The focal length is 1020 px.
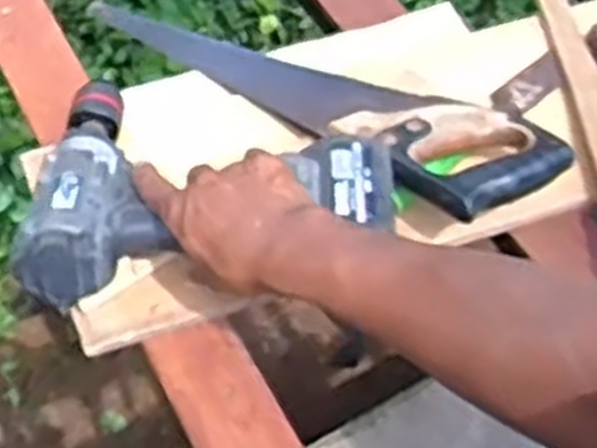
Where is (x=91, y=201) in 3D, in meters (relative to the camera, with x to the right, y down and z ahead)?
(-0.143, -0.015, 0.702)

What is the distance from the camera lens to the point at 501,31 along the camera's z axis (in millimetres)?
907

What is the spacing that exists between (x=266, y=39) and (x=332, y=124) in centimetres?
179.6

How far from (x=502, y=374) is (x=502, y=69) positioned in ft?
1.40

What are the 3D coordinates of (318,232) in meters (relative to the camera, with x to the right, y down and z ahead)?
(0.011, 0.005, 0.596)

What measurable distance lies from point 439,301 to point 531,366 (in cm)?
5.7

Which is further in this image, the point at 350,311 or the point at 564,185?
the point at 564,185

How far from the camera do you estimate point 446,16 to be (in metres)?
0.91

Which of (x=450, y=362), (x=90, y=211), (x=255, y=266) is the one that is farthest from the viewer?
(x=90, y=211)

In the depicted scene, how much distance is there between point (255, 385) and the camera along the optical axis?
73.5 centimetres

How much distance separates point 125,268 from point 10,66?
266 millimetres

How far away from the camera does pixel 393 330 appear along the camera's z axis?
545 mm

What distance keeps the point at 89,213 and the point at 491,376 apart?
0.31m

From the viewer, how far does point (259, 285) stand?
0.61m

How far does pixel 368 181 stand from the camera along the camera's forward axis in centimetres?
70.8

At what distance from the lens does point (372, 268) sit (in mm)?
554

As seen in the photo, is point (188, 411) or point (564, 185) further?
point (564, 185)

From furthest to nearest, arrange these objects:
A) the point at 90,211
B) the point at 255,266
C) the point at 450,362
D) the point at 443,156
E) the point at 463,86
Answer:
the point at 463,86 > the point at 443,156 > the point at 90,211 > the point at 255,266 > the point at 450,362

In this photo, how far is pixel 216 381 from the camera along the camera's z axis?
2.406 ft

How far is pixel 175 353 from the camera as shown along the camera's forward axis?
737 mm

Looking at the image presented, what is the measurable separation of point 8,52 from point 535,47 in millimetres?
466

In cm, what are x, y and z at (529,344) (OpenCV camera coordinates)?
(10.7, 5.5, 49.3)

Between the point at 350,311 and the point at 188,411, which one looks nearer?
the point at 350,311
